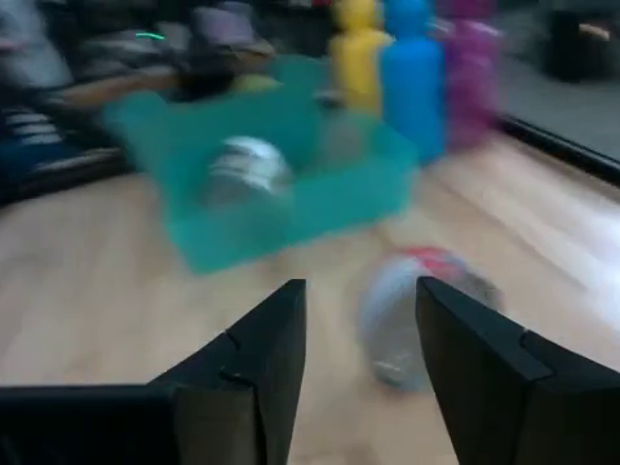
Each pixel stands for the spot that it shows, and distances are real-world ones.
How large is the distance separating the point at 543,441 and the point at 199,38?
2.215 feet

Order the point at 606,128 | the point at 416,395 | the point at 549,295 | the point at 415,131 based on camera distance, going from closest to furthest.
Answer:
the point at 416,395 < the point at 549,295 < the point at 415,131 < the point at 606,128

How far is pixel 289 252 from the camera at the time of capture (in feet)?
1.375

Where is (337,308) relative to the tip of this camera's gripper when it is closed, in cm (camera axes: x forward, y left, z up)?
(23.0, -0.7, -4.3)

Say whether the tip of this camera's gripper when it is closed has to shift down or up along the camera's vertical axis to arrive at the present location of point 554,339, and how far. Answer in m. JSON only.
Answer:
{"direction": "down", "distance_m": 0.053}

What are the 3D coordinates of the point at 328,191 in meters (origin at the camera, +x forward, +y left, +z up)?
(0.393, -0.018, 0.038)

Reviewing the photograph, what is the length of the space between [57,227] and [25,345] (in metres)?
0.251

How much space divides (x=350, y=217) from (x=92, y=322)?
10.22 inches

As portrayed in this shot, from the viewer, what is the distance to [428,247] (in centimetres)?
38.1

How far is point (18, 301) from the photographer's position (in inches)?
17.52

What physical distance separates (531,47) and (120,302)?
178.93 inches

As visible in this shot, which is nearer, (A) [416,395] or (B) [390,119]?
(A) [416,395]

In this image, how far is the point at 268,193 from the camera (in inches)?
15.00

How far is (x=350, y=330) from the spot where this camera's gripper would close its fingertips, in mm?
215

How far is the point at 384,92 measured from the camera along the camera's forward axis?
49.6 centimetres

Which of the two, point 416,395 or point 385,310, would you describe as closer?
point 385,310

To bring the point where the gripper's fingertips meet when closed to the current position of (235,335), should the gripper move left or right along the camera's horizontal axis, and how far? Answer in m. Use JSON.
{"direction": "left", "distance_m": 0.028}

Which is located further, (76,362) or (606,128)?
(606,128)

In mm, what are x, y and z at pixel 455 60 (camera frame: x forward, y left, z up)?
(469, -166, 197)

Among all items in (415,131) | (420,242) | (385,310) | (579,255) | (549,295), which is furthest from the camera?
(415,131)

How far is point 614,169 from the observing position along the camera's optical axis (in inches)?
15.92

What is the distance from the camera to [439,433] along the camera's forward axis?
0.235 m

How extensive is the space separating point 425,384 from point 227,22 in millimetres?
580

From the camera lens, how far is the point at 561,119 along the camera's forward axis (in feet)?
8.324

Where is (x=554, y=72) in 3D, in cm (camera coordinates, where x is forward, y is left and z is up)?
(319.6, -193.4, 125.9)

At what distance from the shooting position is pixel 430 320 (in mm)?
92

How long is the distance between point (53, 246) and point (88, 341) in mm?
228
